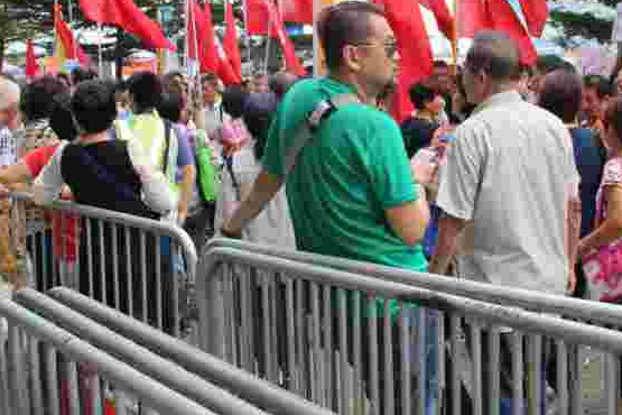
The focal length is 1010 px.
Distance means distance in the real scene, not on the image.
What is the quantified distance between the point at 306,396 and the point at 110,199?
2.03 metres

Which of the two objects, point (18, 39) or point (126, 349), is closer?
point (126, 349)

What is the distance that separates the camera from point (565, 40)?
24.4 m

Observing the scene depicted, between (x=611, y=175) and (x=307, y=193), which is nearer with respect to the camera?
(x=307, y=193)

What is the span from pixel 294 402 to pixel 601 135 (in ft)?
16.5

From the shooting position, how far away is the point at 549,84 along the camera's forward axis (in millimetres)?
4992

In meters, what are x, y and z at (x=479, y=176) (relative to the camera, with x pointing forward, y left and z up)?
(3.78, -0.63, 0.12)

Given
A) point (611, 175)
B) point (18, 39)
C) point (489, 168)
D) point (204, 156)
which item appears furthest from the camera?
point (18, 39)

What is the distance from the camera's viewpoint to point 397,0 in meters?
7.63

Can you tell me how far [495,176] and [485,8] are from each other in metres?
5.95

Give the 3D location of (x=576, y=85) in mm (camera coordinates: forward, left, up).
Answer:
(4987, -1331, 608)

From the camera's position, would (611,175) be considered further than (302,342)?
Yes

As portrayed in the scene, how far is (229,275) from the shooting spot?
379 centimetres

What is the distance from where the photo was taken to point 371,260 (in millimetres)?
3537

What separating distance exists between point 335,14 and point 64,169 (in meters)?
2.07

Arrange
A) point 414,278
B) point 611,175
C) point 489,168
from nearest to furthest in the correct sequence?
point 414,278
point 489,168
point 611,175

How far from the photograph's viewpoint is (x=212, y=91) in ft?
42.4

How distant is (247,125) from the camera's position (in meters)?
5.80

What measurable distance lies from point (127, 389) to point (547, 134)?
225 centimetres

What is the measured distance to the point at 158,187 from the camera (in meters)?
5.10

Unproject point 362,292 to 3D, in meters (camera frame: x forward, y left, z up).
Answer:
(3.18, -0.16, -0.26)

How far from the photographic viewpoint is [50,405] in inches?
101

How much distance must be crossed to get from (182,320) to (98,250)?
0.72 metres
